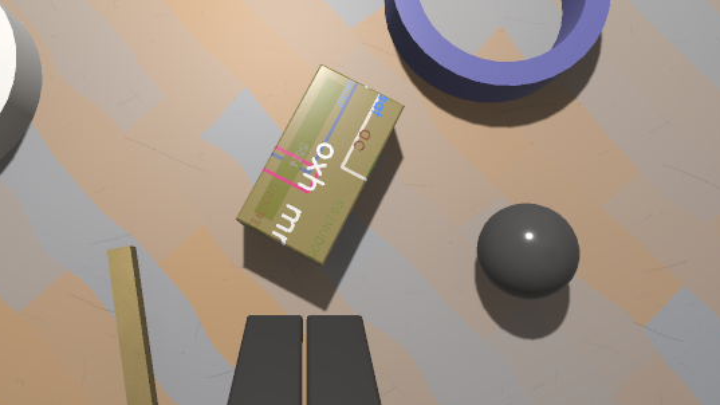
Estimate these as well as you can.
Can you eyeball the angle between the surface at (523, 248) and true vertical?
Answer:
65 deg.
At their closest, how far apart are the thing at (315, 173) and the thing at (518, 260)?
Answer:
5.3 cm.
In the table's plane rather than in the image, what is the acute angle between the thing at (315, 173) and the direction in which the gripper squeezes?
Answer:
62 deg.
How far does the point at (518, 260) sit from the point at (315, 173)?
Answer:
8.6 cm.
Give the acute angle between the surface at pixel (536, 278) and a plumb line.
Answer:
53 deg.
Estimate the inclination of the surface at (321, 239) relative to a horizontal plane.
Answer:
0 deg.
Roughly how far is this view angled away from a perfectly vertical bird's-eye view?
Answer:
9 deg.
